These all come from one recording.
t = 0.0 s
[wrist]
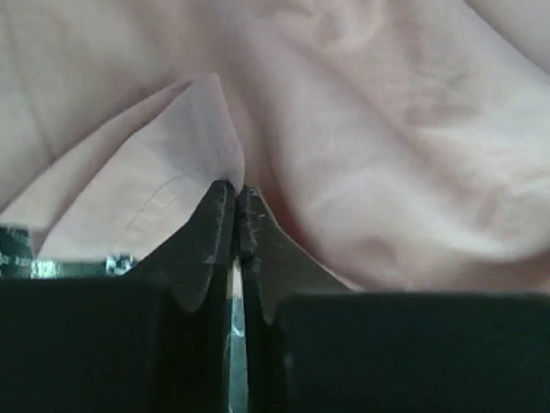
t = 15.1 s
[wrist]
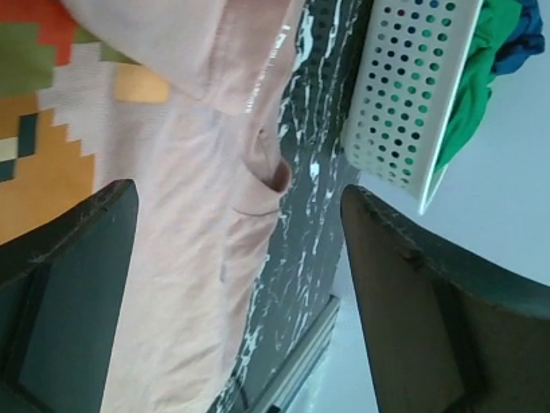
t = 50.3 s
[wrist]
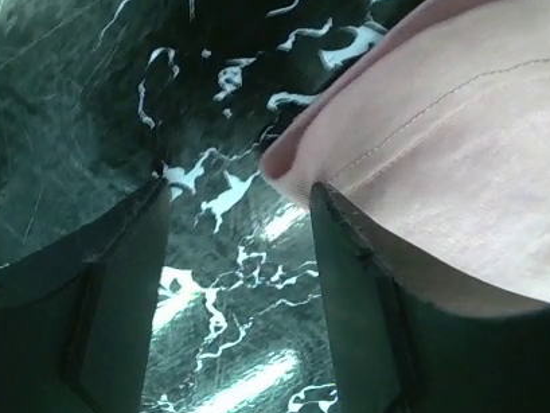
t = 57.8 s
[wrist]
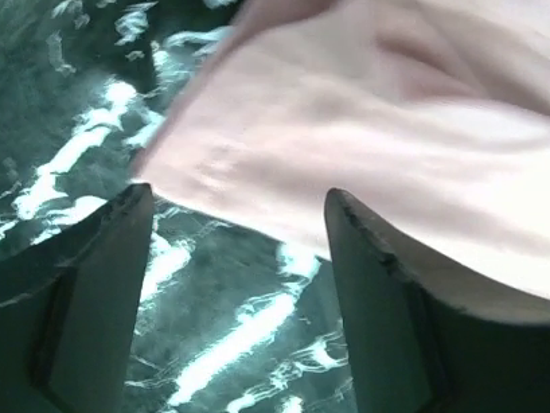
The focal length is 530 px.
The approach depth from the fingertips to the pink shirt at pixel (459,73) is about 0.045m.
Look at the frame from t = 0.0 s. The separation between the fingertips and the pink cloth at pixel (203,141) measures 0.030m.
